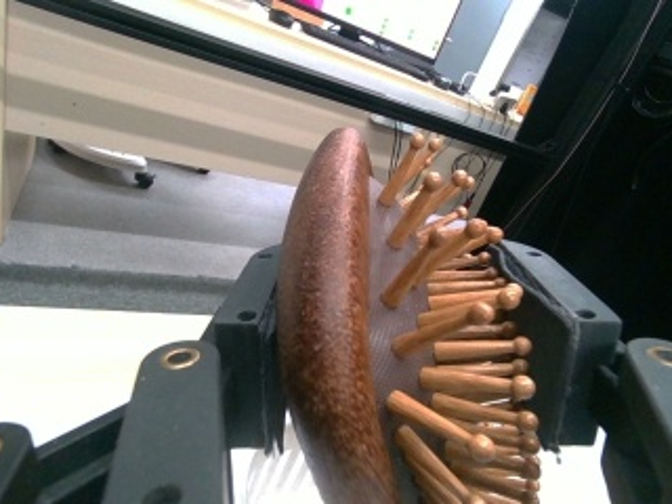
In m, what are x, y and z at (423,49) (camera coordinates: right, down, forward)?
(0.311, -0.719, 1.603)

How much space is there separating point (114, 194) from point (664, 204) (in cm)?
171.1

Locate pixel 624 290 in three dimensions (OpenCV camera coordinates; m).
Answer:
(0.828, 0.111, 1.272)

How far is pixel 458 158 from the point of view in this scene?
60.98 inches

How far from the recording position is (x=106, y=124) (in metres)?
1.152

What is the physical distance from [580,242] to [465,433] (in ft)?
4.892

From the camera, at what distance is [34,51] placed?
1016 mm

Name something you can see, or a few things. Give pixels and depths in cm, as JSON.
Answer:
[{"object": "hairbrush", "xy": [345, 347], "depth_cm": 6.6}]

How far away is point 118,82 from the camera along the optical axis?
110.2cm

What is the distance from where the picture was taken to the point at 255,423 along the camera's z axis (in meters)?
0.080

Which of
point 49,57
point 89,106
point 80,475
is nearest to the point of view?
point 80,475

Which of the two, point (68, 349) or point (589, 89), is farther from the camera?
point (589, 89)

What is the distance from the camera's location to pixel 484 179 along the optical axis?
1.611m

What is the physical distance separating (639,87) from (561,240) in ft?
1.495

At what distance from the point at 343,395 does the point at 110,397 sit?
25.8 cm

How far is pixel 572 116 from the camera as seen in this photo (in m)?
1.212

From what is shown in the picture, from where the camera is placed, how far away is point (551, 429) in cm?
8.0

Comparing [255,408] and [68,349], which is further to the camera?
[68,349]
